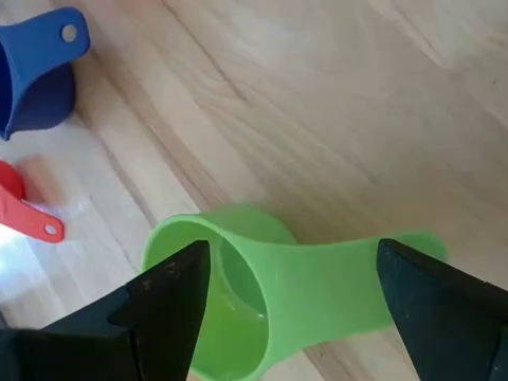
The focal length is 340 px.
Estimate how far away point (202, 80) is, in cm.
19.7
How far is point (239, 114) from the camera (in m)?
0.187
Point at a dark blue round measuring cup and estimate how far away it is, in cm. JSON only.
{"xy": [23, 53], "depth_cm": 21.4}
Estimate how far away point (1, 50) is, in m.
0.252
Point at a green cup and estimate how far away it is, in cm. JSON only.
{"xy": [295, 297], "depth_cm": 13.1}
